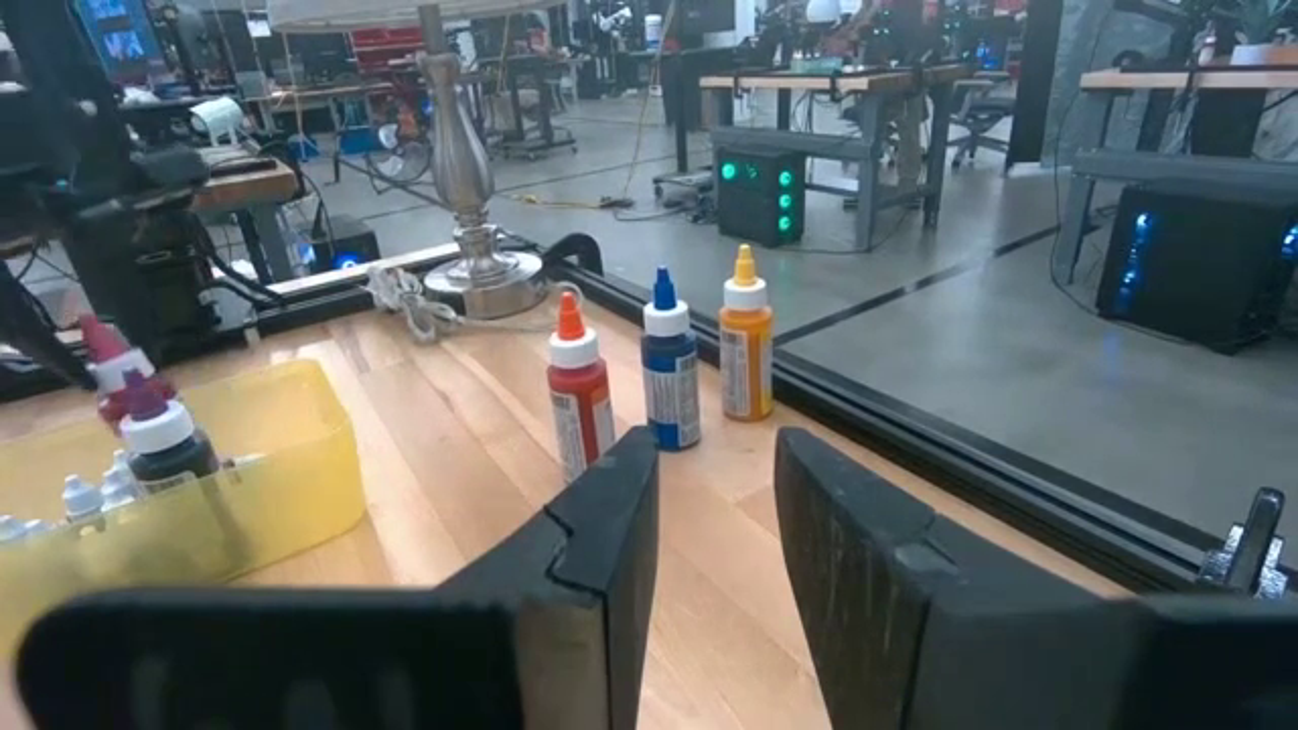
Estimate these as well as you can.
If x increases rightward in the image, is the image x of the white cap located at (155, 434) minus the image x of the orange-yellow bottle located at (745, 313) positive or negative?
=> negative
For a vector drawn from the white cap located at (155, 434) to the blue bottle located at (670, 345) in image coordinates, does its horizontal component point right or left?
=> right
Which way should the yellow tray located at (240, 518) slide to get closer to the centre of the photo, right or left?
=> right
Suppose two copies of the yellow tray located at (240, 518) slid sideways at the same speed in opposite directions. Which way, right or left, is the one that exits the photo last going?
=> right
